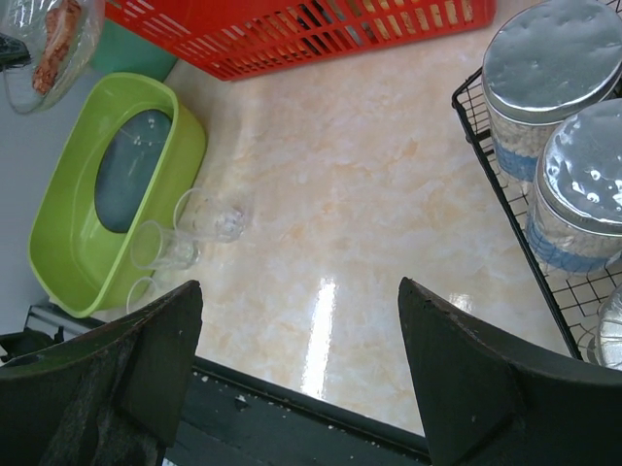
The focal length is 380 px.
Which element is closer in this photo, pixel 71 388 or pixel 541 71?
pixel 71 388

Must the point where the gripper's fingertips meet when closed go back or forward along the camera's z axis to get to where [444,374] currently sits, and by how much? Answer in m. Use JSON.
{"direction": "back", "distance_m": 0.048}

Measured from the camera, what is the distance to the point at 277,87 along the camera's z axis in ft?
1.719

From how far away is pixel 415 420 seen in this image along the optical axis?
13.61 inches

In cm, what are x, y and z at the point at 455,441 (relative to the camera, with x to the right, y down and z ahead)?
(3.6, 5.1, 9.4)

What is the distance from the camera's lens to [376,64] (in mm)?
448

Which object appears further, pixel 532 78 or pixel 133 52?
pixel 133 52

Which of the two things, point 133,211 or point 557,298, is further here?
point 133,211

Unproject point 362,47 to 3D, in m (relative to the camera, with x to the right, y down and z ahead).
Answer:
(0.061, -0.220, 0.440)

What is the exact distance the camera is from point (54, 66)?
0.300 meters

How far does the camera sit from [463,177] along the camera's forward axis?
368 mm

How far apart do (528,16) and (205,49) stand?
0.404 metres

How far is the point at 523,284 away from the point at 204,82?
54.3cm

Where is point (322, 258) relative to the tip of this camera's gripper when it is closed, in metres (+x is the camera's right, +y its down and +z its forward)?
(0.016, 0.005, 0.283)

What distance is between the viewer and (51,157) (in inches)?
30.05

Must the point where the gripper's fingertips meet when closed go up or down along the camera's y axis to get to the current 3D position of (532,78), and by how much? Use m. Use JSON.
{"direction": "up", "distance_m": 0.094}

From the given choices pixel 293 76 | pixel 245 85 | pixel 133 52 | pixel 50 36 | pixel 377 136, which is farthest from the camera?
pixel 133 52

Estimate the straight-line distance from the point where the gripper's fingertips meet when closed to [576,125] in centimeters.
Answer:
13.8

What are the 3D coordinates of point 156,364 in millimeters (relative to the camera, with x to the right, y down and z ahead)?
(-41, 35, 102)

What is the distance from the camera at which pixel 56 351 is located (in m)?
0.081

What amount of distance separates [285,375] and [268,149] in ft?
0.934

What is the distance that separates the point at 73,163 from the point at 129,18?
1.094 ft

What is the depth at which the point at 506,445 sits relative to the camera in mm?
70

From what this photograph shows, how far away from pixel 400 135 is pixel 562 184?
0.265m

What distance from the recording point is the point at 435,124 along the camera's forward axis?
39.4 centimetres

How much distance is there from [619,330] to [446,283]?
8.53 inches

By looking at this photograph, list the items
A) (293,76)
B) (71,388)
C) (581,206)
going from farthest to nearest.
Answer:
(293,76) > (581,206) > (71,388)
